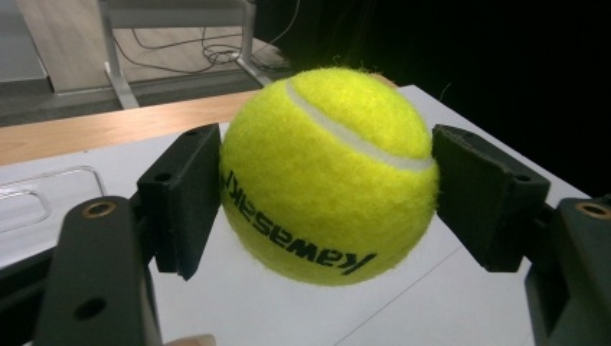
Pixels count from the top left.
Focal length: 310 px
real distance pixel column 494, row 310 to pixel column 453, row 240 (centimeters): 8.1
relative depth pixel column 213, row 56 wrt pixel column 350, row 169 (centimeters): 205.8
distance from camera to pixel column 88, row 74 (centimeters): 167.1
camera proximity pixel column 453, row 240 vs pixel column 169, row 323: pixel column 169, row 323
pixel column 494, row 310 depth value (centimeters): 29.9
